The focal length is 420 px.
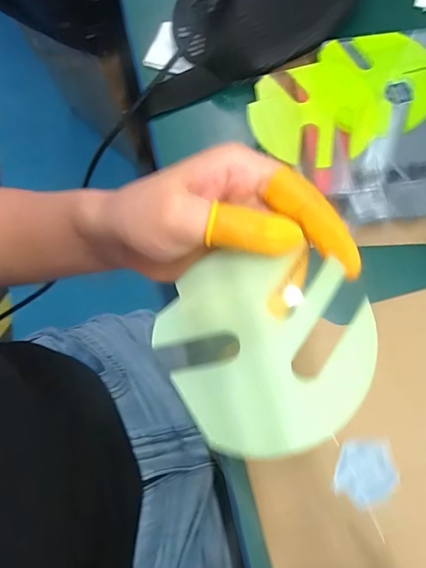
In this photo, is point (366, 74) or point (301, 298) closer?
point (301, 298)

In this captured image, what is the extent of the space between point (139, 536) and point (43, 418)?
0.123 meters

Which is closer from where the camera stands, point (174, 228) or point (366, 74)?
point (174, 228)

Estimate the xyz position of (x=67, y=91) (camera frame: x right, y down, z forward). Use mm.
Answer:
(-465, -622, 1423)

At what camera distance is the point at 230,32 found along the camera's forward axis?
337mm

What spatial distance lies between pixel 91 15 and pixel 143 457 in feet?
2.386

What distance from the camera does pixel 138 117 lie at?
0.366 meters

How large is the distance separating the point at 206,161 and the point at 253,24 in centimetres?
20.0

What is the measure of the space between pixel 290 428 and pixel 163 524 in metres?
0.263

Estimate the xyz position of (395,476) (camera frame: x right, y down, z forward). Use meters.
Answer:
(0.068, 0.072, 0.151)

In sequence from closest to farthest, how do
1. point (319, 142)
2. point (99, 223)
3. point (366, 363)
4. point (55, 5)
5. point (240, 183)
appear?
point (366, 363), point (240, 183), point (99, 223), point (319, 142), point (55, 5)

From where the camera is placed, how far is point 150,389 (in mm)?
429

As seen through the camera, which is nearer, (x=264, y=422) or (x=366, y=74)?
(x=264, y=422)

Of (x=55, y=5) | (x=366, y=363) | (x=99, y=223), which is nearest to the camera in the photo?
(x=366, y=363)

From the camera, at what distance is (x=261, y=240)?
0.190m

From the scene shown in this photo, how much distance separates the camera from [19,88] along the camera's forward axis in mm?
1471

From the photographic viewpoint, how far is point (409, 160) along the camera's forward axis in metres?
0.300

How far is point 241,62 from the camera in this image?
0.348 metres

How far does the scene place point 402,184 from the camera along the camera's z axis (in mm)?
298

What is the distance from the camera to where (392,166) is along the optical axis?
300mm

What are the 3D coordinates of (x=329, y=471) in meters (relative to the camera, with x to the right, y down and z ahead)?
(0.076, 0.122, 0.266)

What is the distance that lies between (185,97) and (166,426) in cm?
30.0

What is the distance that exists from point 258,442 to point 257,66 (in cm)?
30.4
